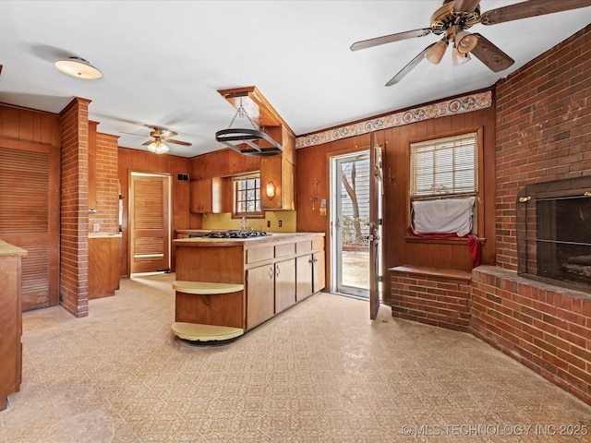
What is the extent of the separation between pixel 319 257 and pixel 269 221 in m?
1.33

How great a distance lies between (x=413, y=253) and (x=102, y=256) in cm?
441

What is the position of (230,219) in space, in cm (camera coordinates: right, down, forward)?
(-139, -5, 611)

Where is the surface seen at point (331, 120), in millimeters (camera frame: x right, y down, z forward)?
(521, -1481, 4203)

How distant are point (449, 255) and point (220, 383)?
2.85 m

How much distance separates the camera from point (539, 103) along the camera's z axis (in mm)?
2633

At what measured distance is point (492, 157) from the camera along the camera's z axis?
123 inches

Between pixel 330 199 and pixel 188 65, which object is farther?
pixel 330 199

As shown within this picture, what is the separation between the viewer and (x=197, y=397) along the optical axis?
1863mm

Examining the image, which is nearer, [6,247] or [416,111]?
[6,247]

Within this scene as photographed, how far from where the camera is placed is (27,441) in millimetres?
1484

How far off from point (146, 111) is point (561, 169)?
4.63 m

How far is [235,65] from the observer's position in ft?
8.83

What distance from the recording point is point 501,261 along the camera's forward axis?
301cm

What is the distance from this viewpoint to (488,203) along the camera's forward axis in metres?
3.16

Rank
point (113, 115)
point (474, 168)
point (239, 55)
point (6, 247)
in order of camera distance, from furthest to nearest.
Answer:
point (113, 115)
point (474, 168)
point (239, 55)
point (6, 247)

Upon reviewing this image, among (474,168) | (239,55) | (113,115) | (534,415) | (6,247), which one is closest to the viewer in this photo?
(534,415)

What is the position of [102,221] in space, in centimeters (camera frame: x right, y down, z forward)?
(-314, -1, 468)

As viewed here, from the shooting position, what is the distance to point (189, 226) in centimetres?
655

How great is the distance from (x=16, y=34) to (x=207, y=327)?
2861 mm

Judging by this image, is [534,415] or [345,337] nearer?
[534,415]

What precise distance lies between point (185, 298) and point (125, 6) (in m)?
2.43

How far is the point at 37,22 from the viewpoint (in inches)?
83.3
